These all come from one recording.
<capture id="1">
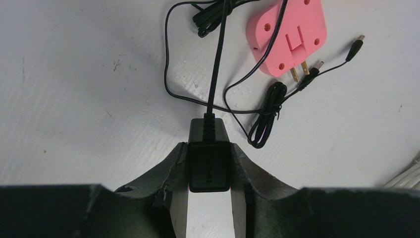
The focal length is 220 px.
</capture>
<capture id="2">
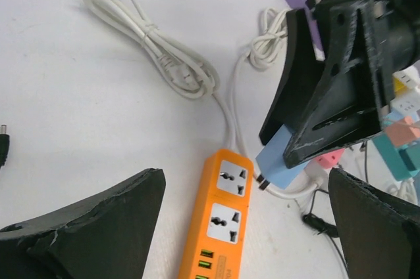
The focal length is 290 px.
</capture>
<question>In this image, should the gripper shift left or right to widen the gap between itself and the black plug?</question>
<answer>right</answer>
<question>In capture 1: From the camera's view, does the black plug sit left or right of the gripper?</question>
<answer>right</answer>
